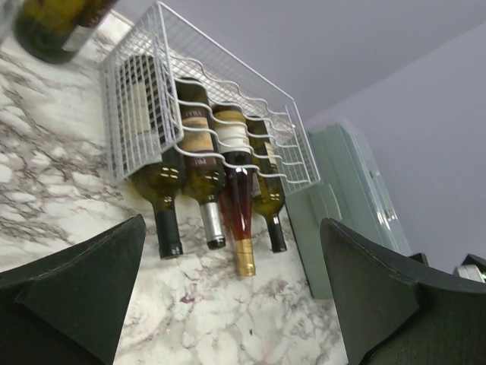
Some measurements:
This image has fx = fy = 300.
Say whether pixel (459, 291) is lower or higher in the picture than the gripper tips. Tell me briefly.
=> In the picture, pixel (459, 291) appears lower than the gripper tips.
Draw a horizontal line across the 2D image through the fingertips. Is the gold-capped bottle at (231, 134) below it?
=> No.
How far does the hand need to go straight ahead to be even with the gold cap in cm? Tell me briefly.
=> Close to 14.8 centimetres.
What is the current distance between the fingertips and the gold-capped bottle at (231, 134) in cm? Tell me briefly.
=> Around 41.3 centimetres, I'd say.
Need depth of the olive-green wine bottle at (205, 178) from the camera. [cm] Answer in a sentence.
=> The depth is 45.5 centimetres.
